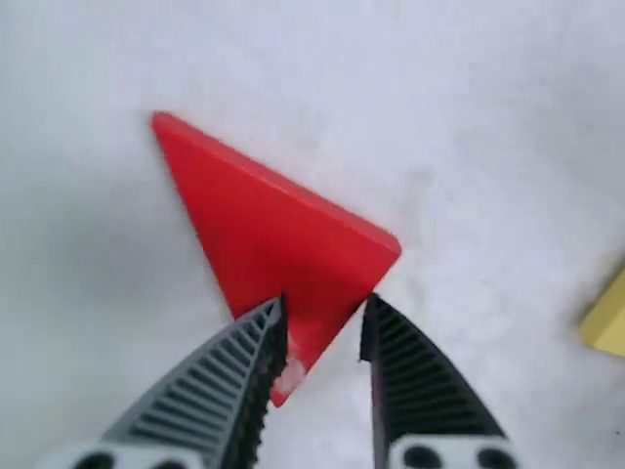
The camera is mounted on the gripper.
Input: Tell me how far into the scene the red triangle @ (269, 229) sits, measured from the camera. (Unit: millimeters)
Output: About 104 mm
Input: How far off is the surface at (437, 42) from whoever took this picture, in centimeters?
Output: About 8.8 cm
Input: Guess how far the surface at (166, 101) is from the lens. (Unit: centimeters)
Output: About 9.3 cm
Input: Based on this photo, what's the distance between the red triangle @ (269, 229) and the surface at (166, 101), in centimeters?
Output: About 3.5 cm
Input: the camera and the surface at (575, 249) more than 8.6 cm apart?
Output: Yes
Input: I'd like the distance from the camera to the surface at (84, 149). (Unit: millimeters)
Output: About 95 mm
